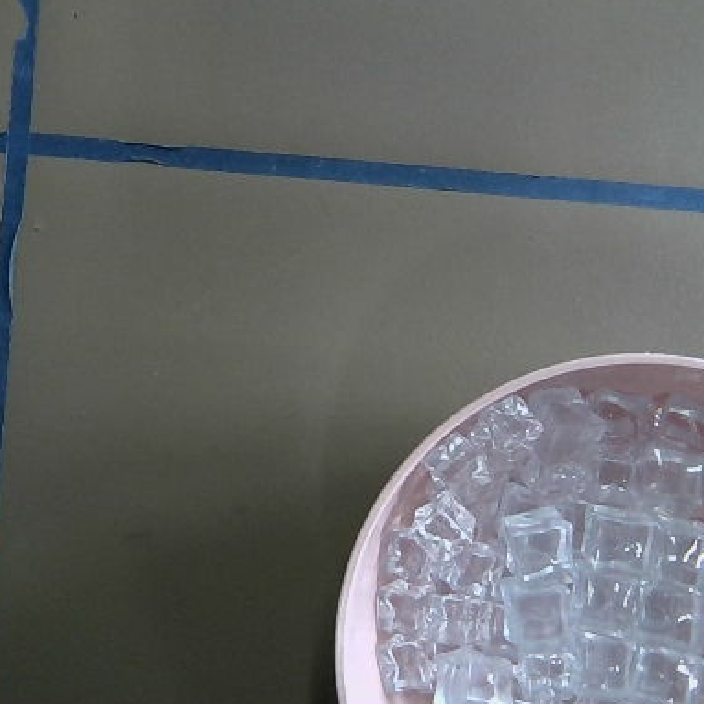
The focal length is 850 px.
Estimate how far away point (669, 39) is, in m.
0.37
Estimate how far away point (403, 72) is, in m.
0.38
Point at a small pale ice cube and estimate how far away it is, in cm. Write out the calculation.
Position in the image: (475, 684)
Edge pixels: (436, 686), (511, 686)
Size in pixels = 511 - 436 = 75 px
True size ~ 2.9 cm
Depth = focal length * true size / size in pixels = 850 * 2.9 / 75 = 32.9 cm
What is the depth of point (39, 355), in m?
0.39
